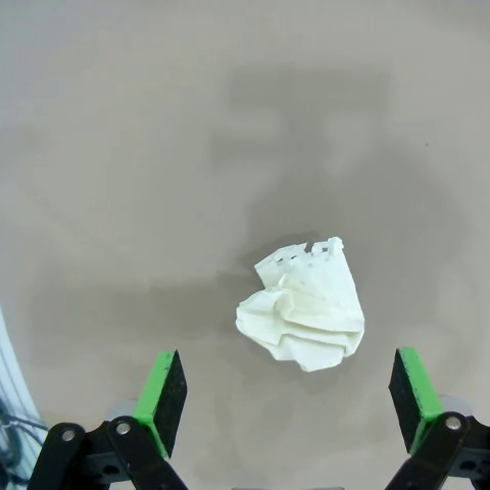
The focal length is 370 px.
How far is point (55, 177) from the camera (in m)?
0.176
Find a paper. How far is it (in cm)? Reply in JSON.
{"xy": [307, 319], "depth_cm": 17.4}
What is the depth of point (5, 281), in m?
0.190
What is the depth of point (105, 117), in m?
0.169
